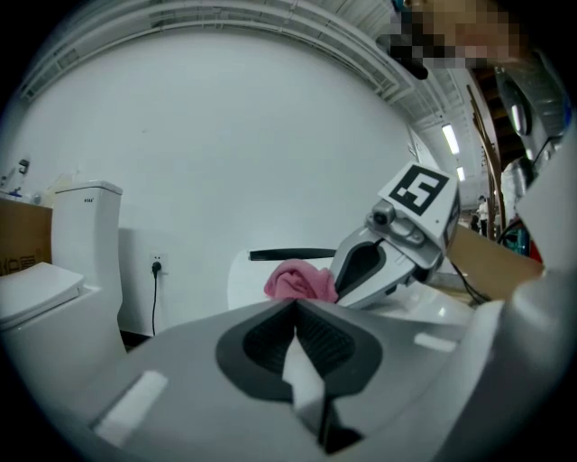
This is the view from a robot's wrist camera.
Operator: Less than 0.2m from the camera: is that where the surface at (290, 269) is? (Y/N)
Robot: Y
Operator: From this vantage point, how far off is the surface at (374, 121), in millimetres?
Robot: Close to 1100mm.
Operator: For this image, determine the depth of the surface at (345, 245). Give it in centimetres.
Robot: 18.0cm or so.
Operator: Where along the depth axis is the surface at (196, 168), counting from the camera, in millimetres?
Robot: I'd estimate 496mm.
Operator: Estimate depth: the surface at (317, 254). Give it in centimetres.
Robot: It's roughly 41.3cm from the lens.
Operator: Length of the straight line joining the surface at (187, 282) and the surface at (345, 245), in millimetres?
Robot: 607mm or so.
